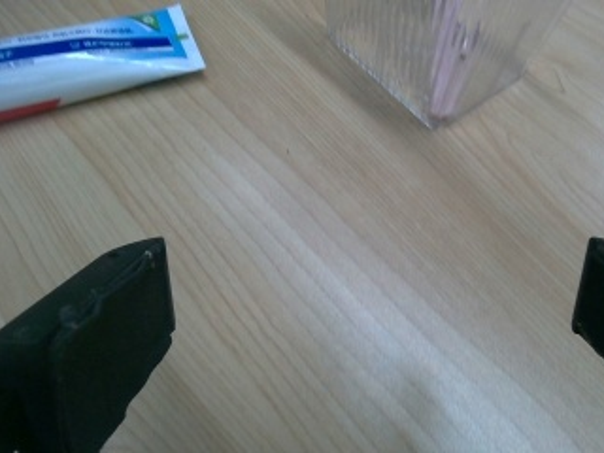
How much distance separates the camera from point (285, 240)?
19.5 cm

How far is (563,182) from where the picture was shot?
199mm

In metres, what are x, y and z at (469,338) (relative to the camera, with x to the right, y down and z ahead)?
(0.071, 0.048, 0.169)

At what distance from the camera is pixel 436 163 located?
20.8cm

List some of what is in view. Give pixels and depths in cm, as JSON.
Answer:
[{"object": "tube", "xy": [57, 61], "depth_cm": 22.1}, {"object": "cup", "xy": [446, 48], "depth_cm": 17.5}]

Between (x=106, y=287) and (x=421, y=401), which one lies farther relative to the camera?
(x=421, y=401)

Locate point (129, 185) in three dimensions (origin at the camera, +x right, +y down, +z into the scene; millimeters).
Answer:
(-87, -21, 215)

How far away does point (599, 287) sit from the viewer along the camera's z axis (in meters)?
0.072

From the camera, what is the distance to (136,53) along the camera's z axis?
0.764 feet

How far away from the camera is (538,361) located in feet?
0.533

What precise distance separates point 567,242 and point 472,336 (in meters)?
0.068

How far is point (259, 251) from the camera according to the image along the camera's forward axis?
193 mm

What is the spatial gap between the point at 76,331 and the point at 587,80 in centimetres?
28.0

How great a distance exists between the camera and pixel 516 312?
6.77 inches

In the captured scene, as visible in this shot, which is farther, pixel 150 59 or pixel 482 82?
pixel 150 59

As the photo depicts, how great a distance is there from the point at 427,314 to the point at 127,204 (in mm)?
152

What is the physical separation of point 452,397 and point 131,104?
8.73 inches

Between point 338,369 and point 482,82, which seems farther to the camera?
point 482,82
